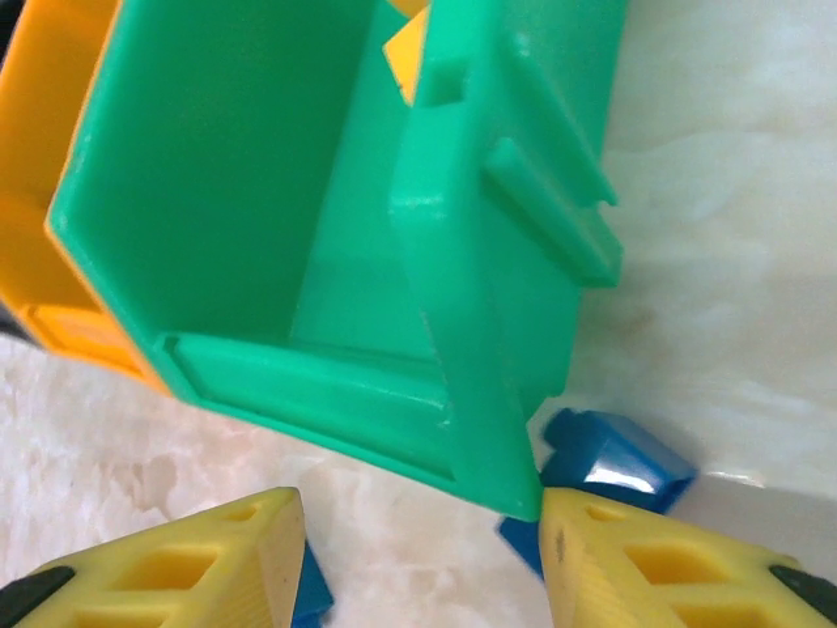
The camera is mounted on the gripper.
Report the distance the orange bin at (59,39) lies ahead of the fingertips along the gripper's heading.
Something like 19 cm.

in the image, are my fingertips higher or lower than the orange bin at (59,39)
In the image, the fingertips appear lower than the orange bin at (59,39).

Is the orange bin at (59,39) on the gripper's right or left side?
That's left.

